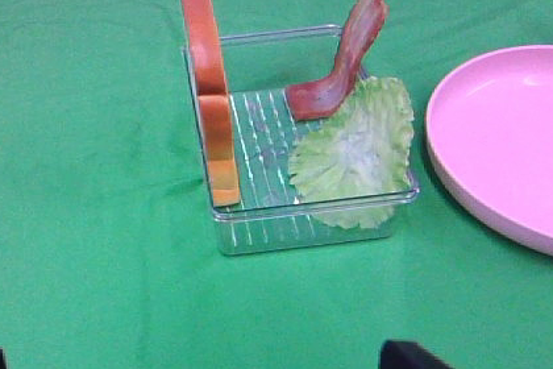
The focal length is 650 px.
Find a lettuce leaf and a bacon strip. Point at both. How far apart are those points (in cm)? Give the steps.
Lettuce leaf: pixel (354, 142), depth ≈ 47.8 cm
Bacon strip: pixel (340, 63), depth ≈ 52.2 cm
Difference across the image ≈ 6.8 cm
Depth difference = 52.2 - 47.8 = 4.4 cm
Distance = √(difference across the image² + depth difference²) = √(6.8² + 4.4²) = 8.1 cm
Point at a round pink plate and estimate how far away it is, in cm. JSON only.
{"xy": [528, 142], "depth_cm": 49.0}
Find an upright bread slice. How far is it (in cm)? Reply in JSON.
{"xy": [208, 90], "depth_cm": 39.3}
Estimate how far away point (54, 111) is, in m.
0.55
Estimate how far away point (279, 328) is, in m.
0.41
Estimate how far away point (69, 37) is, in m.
0.62
